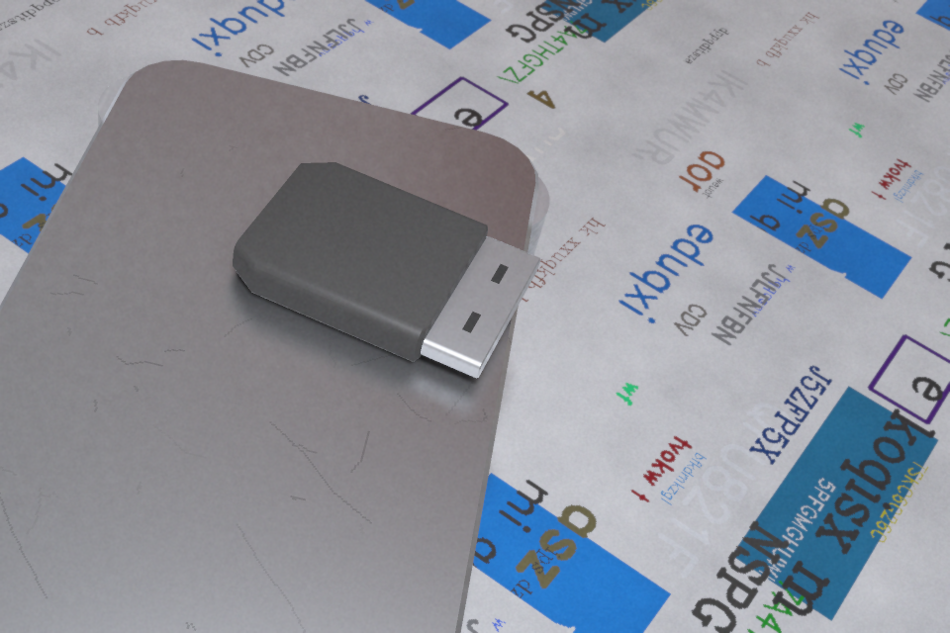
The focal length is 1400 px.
As for the plug at (384, 266) and the surface at (792, 235), the farther away is the surface at (792, 235).
The distance separating the surface at (256, 488) and the surface at (321, 262) is roughly 5 cm.
The camera is separated from the surface at (185, 465) by 24 cm.
In camera coordinates, the surface at (159, 265) has a depth of 27 cm.
The surface at (334, 503) is at a depth of 24 cm.
Seen from the camera, the surface at (384, 355) lies at a depth of 26 cm.
